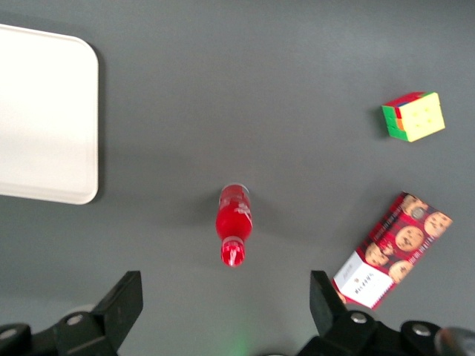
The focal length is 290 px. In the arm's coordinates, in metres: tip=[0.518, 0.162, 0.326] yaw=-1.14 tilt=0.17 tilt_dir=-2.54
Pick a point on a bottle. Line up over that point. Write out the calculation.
Bottle: at (233, 219)
Where the gripper would land: (229, 149)
Error right in the image ≈ 0.004 m
Error up in the image ≈ -0.071 m
Image right, in the arm's axes = (cos(yaw), sin(yaw)) = (cos(-1.14), sin(-1.14)) = (0.418, -0.909)
Image up, in the arm's axes = (-sin(yaw), cos(yaw)) = (0.909, 0.418)
Move = error right × image right + error up × image up = 0.004 × (0.418, -0.909) + (-0.071) × (0.909, 0.418) = (-0.063, -0.033) m
New position = tip + move = (0.518, 0.162) + (-0.063, -0.033) = (0.455, 0.129) m
Length of the move = √((-0.063)² + (-0.033)²) = 0.071 m
Lined up to begin with (within 0.02 m)? 0.071 ≥ 0.02, so no
